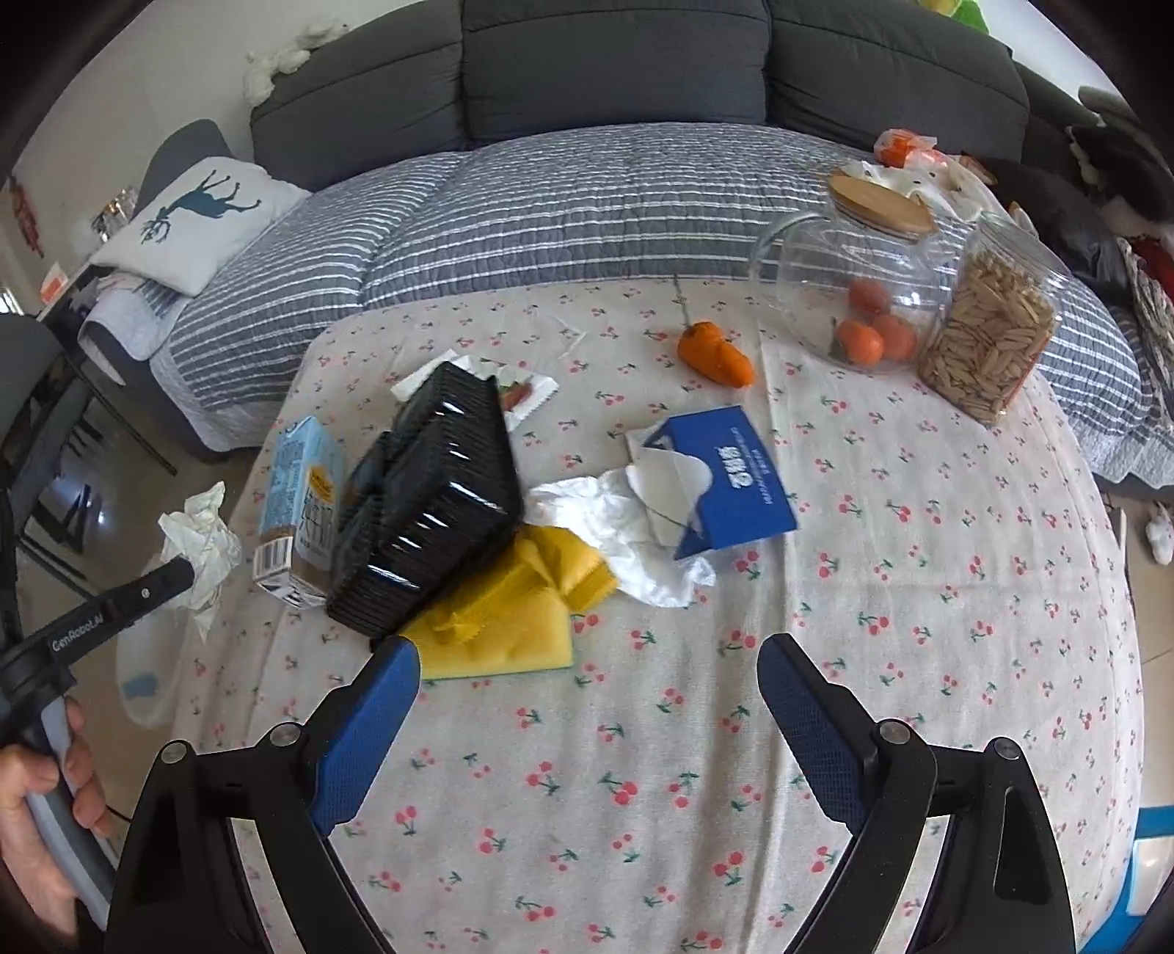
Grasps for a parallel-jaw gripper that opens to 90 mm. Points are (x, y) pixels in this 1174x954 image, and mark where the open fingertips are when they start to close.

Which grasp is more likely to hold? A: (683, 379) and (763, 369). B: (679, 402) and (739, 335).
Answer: A

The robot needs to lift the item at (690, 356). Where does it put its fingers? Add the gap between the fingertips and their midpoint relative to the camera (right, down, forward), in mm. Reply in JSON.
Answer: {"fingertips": [[669, 336], [759, 401]], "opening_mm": 86, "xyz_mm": [83, -103, 290]}

